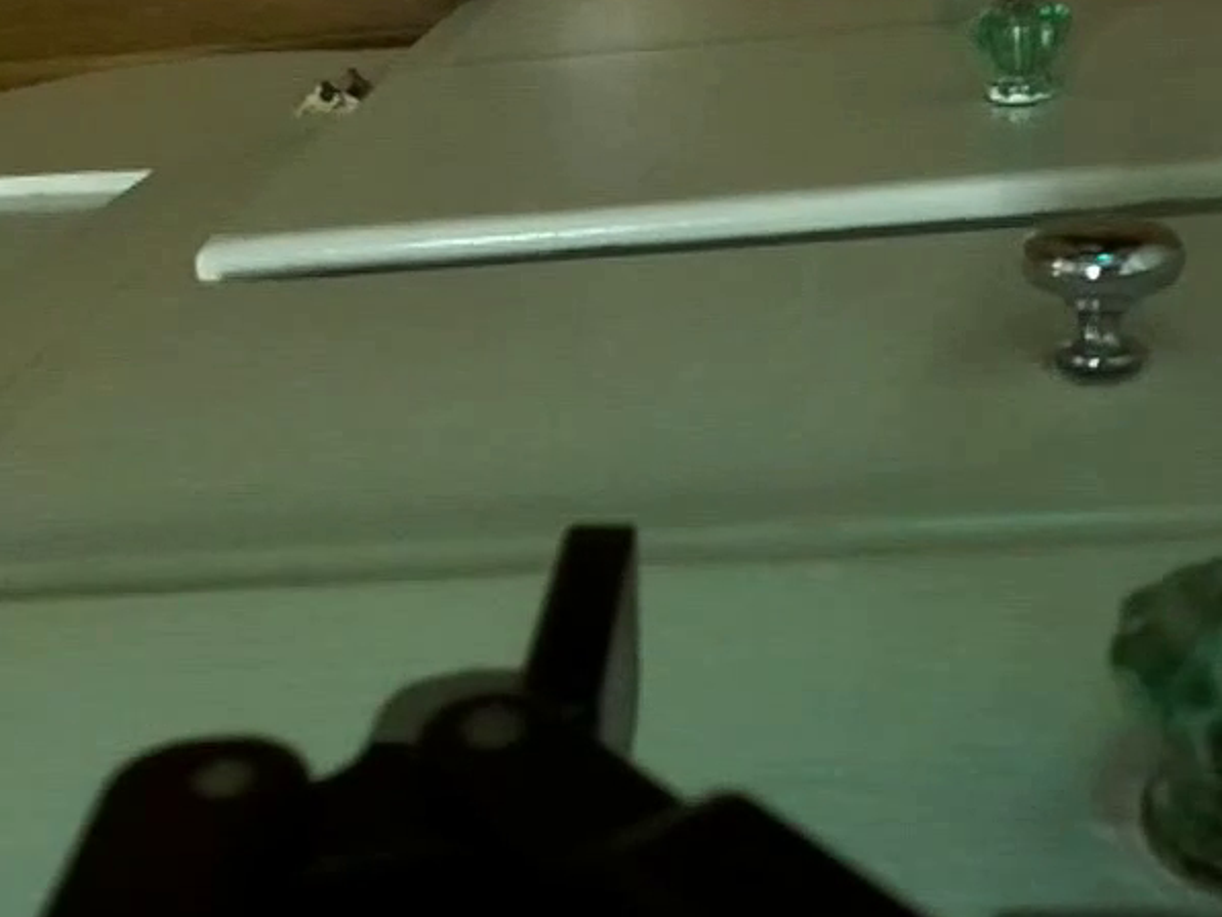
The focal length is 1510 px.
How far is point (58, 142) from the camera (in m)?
0.60
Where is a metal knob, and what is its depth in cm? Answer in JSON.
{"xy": [1097, 298], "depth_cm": 28.5}
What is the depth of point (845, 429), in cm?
28.4
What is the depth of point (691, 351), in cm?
32.8
